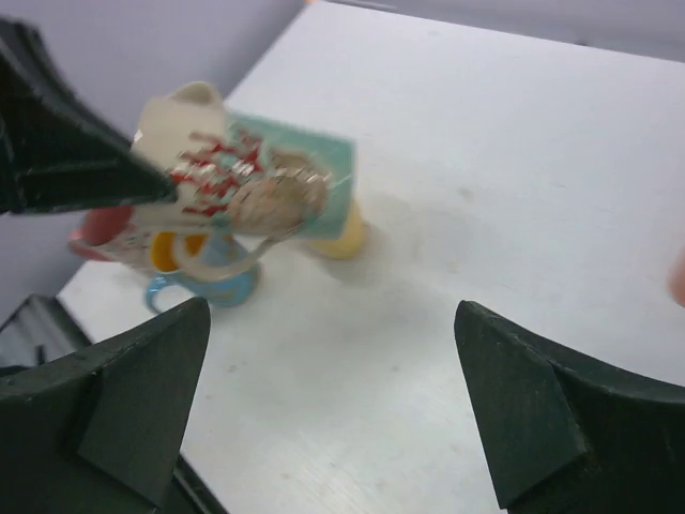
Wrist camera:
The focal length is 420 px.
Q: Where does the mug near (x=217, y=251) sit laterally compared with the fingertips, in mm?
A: Close to 134mm to the left.
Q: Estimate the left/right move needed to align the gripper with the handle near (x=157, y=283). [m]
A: Close to 0.202m to the left.
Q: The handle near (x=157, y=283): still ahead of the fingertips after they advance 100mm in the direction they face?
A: Yes
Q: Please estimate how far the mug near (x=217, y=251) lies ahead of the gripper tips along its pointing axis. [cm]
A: 22.6cm.
